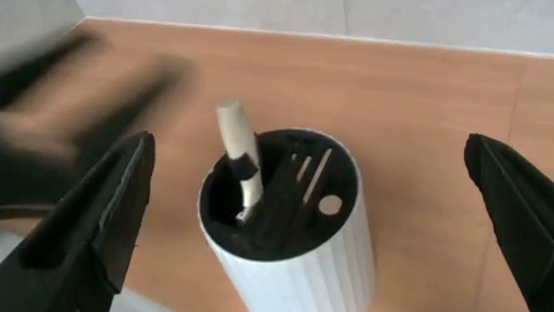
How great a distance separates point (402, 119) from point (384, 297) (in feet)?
0.98

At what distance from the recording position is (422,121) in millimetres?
649

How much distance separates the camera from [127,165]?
0.365ft

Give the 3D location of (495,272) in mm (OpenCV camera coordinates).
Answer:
(246, 131, 462)

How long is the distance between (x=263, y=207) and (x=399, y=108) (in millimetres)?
398

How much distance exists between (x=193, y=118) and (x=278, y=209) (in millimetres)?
477

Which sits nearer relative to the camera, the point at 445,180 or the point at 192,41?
the point at 445,180

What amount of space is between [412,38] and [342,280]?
518 mm

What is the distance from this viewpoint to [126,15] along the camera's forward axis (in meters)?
1.05

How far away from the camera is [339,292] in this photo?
1.284 feet

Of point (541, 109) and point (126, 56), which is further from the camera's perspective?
point (126, 56)

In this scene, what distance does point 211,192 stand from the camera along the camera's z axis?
39.3cm

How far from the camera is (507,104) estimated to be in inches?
24.82

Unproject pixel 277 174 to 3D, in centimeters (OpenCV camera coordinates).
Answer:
(0.0, 1.7, 38.8)

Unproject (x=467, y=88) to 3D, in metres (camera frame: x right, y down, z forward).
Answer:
(0.313, -0.112, 0.675)

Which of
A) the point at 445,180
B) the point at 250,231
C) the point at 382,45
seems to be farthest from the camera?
the point at 382,45

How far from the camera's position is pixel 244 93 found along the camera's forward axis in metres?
0.81

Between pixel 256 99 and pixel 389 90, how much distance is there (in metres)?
0.24

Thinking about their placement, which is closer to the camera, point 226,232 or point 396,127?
point 226,232

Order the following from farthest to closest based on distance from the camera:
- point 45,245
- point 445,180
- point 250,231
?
point 445,180
point 250,231
point 45,245

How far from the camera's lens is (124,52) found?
1.06 metres

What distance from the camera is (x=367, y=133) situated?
657 mm

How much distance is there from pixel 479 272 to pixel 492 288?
0.02 metres
